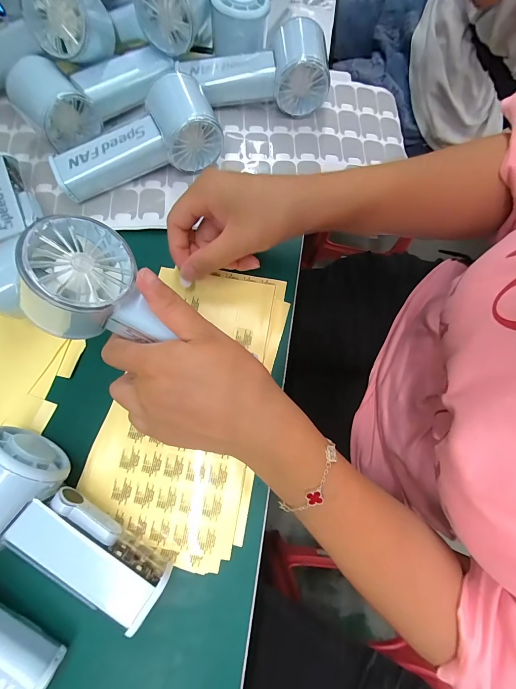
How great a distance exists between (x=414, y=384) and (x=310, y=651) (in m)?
0.357

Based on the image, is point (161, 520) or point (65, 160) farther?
point (65, 160)

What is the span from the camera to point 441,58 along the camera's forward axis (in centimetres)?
50.8

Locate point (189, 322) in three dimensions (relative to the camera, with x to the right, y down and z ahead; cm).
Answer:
(-4.0, -1.3, 17.9)

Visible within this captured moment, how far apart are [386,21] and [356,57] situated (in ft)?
0.250

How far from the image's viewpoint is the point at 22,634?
192mm

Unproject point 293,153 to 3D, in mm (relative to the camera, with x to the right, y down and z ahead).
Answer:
(37, -200, 320)

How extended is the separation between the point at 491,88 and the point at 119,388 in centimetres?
73.7

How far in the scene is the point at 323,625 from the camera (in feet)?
1.318

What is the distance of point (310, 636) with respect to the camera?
1.281 feet

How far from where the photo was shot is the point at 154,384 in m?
0.174

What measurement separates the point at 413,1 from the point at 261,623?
1085 millimetres

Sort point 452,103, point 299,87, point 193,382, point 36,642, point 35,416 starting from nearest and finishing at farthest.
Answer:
point 193,382
point 36,642
point 35,416
point 299,87
point 452,103

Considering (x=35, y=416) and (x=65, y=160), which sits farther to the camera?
(x=65, y=160)

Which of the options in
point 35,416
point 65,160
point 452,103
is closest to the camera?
point 35,416

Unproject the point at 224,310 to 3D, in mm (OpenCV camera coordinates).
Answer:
(-30, -31, 272)

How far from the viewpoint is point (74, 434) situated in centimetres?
24.0

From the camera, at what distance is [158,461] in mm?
231

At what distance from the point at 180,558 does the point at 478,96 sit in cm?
78.8

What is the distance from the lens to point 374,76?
551 mm

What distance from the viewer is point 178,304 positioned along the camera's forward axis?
0.589ft

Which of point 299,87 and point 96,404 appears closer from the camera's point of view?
point 96,404

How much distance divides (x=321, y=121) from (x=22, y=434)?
0.401 metres
